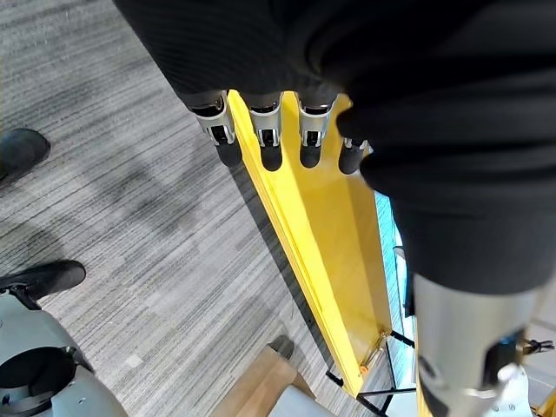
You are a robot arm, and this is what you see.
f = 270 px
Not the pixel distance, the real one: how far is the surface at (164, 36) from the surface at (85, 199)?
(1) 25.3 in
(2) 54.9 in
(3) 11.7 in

(1)

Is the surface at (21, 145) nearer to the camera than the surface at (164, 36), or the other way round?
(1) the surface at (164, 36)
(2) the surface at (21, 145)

(1)

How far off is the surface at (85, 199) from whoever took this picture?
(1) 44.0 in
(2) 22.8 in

(2)

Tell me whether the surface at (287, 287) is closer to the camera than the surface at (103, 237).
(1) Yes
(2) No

(2)

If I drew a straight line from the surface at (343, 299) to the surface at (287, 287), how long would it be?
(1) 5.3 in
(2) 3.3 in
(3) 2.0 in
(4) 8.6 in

(4)

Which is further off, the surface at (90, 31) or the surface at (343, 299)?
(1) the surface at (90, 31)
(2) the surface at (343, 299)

(2)

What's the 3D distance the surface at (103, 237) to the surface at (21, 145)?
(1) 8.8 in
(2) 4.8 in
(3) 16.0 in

(1)

